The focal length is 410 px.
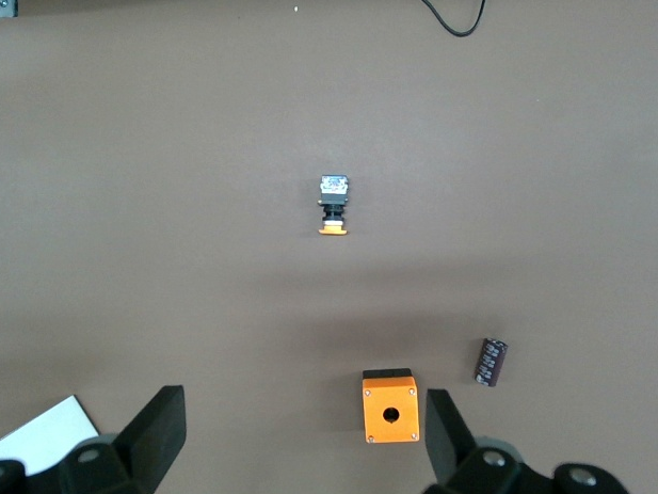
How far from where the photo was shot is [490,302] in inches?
23.04

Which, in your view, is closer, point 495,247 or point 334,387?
point 495,247

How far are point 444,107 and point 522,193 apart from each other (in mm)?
161

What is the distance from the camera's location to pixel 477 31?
54.8 centimetres

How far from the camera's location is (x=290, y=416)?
624mm

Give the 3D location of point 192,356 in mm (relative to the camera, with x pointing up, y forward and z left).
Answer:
(-166, 625, 206)

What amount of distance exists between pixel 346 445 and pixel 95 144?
0.580 metres

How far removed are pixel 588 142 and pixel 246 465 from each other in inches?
27.06

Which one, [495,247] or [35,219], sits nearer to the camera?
[495,247]

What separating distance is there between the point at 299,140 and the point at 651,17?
1.608ft

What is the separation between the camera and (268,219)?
0.595 meters

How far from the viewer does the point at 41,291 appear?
63.1 cm

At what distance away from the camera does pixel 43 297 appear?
632mm

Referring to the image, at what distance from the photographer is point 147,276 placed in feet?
2.024

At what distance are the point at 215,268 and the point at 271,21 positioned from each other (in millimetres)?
354

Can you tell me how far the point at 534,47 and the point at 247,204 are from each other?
1.464 ft

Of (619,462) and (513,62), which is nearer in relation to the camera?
(513,62)

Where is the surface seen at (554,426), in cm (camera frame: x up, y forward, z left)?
(-26.5, 59.7, -33.3)

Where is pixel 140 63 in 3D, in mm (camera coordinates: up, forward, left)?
(259, 585, 267)

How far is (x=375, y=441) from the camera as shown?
21.67 inches

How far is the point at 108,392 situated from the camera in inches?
25.22
